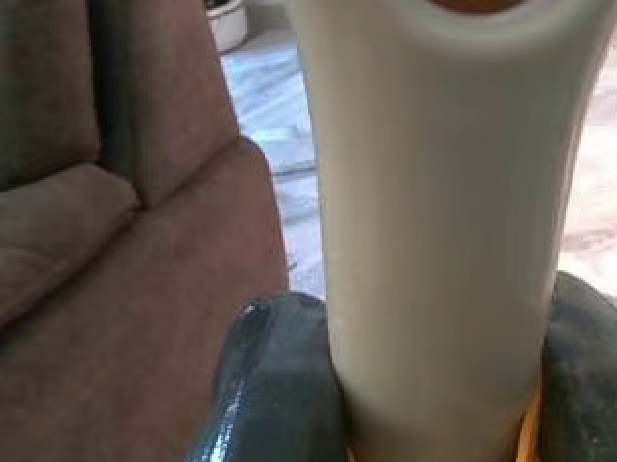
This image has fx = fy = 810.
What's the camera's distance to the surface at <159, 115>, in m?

0.920

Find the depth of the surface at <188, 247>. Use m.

0.941

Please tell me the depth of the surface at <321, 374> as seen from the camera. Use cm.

7.3

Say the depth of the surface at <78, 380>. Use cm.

82.7

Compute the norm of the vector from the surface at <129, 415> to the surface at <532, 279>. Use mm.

871

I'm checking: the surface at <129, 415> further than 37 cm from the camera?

yes

